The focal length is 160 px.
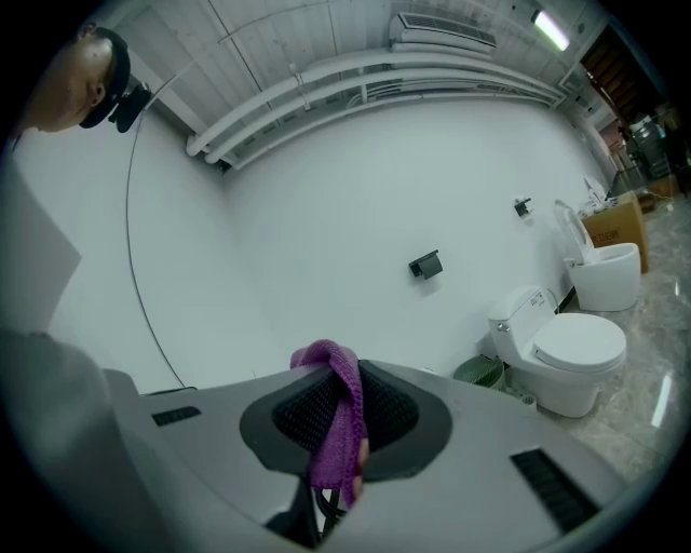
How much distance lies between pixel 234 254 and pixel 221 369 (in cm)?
83.4

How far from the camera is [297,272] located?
1106 mm

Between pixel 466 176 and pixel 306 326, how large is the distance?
1.708 m

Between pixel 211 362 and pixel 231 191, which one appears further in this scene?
pixel 231 191

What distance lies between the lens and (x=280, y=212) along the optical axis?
115.1 cm

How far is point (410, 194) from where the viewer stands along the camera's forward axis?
106.3cm

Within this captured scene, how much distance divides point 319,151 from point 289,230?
73.7cm

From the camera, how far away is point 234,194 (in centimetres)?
121.6

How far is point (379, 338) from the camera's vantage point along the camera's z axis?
102.4 cm

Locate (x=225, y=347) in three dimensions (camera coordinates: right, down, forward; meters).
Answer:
(-0.624, 0.352, 0.668)

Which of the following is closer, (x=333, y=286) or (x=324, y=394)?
(x=324, y=394)

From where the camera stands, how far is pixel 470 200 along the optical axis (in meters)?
1.018

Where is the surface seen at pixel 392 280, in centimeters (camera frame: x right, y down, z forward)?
(28.2, 1.9, 104.0)

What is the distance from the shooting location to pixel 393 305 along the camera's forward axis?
1.030 meters

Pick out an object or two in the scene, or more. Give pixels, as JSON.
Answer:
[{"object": "purple cloth", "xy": [343, 437]}]

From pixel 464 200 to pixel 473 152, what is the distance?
582 mm

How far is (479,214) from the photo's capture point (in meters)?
1.005

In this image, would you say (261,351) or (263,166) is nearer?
(261,351)
